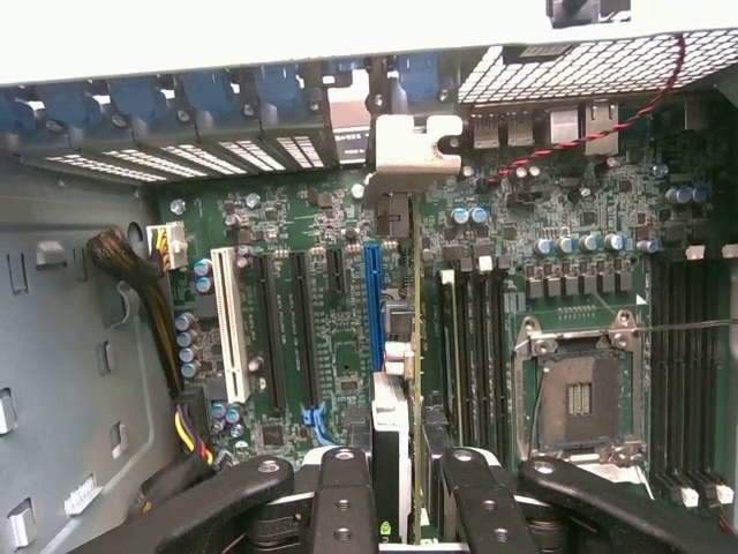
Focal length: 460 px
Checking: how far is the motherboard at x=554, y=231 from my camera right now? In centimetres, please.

The depth is 25.6 centimetres.

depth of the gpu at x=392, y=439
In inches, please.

Approximately 5.0 inches.

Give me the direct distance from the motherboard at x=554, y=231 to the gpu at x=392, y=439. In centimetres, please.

Around 17.7 centimetres, point to point.

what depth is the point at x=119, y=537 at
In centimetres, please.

It's about 7.5 centimetres away.

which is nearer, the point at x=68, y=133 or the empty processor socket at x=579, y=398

The closer one is the point at x=68, y=133.

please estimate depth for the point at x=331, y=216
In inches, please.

It's about 9.9 inches away.

